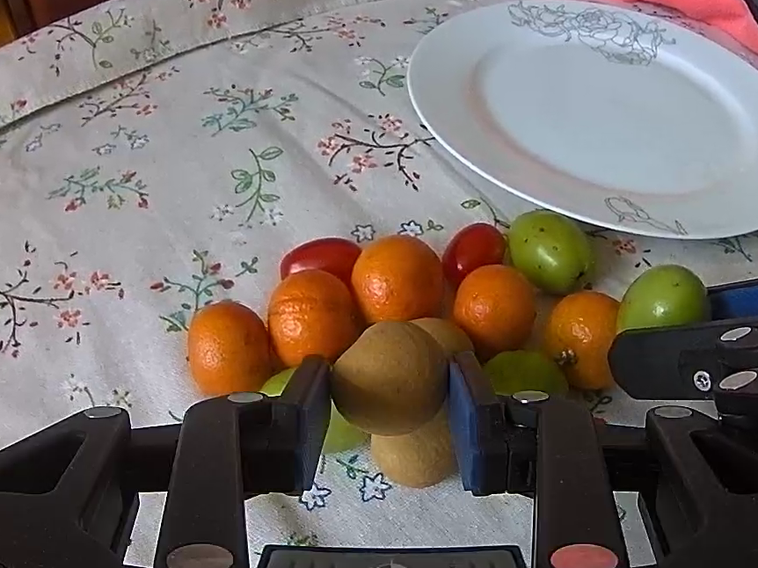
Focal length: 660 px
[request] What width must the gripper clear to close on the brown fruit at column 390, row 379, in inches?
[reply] about 1.1 inches
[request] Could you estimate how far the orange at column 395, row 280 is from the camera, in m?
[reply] about 0.211 metres
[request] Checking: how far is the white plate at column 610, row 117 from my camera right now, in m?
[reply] about 0.305 metres
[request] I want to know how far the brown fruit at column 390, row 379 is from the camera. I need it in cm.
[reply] about 14.2 centimetres
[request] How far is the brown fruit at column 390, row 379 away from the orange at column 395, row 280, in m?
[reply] about 0.071 metres
